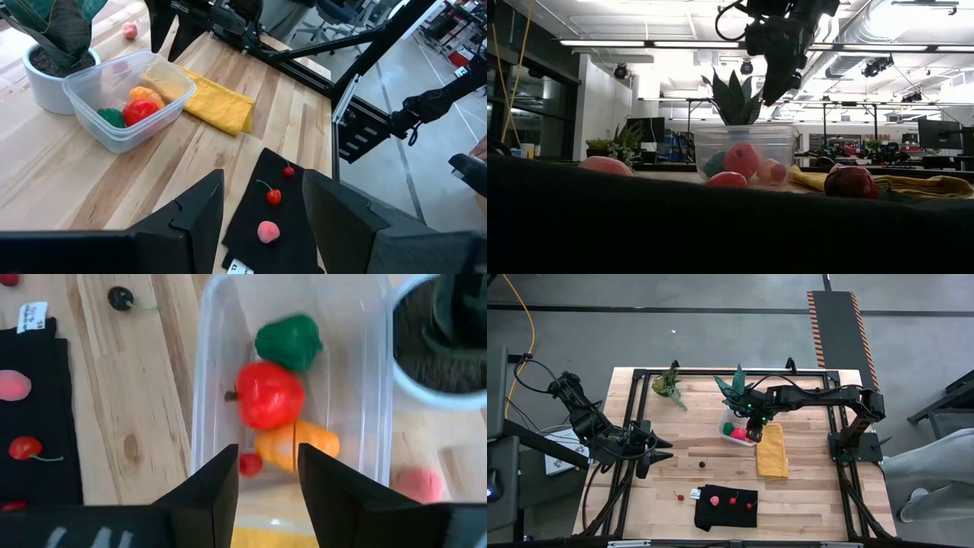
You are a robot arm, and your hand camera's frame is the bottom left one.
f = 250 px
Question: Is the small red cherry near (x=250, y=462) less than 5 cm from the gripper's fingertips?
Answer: No

